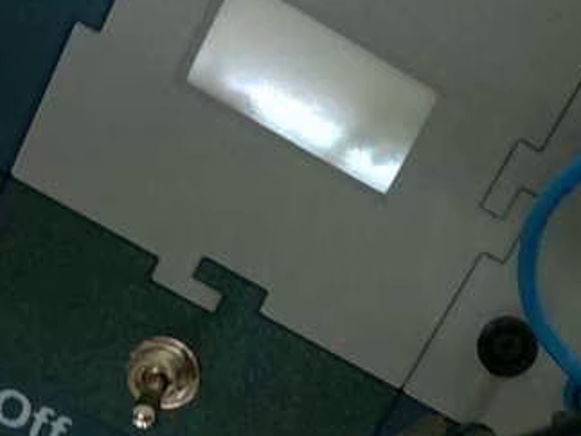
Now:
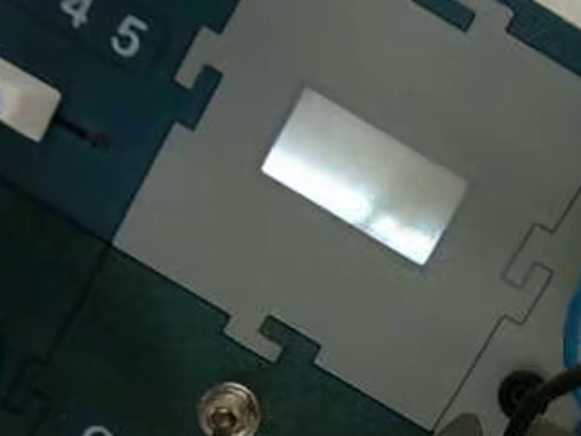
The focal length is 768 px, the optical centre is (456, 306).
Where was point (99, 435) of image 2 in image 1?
[13, 400]
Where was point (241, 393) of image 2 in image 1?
[176, 349]
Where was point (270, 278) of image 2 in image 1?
[203, 212]
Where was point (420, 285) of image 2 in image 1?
[382, 218]
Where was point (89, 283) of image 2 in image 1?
out of view
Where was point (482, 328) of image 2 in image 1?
[458, 268]
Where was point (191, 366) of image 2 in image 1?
[114, 319]
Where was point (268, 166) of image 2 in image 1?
[195, 76]
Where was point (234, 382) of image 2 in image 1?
[167, 337]
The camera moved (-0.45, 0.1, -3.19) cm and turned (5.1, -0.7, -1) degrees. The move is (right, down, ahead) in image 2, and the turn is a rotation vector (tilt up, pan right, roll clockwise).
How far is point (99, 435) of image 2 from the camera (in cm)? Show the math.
Same point in image 1: (13, 400)
Lens distortion: small
Without the rotation = (13, 400) rotated by (-5.1, 0.7, 1) degrees = (17, 462)
Parallax in x = 17 − 99 = -82 px
Pixels from centre = 17 − 456 = -439 px
Depth = (focal length × move right − pixels from centre × move ahead) ÷ parallax = (768 × (-0.45) − (-439) × (-3.19)) ÷ (-82) = (-345.6 − 1400.41) ÷ (-82) = -1746.01 ÷ (-82) = 21.3 cm
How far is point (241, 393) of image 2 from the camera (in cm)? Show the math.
Same point in image 1: (176, 349)
Lens distortion: small
Without the rotation = (176, 349) rotated by (-5.1, 0.7, 1) degrees = (183, 413)
Parallax in x = 183 − 241 = -58 px
Pixels from centre = 183 − 456 = -273 px
Depth = (focal length × move right − pixels from centre × move ahead) ÷ parallax = (768 × (-0.45) − (-273) × (-3.19)) ÷ (-58) = (-345.6 − 870.87) ÷ (-58) = -1216.47 ÷ (-58) = 21.0 cm
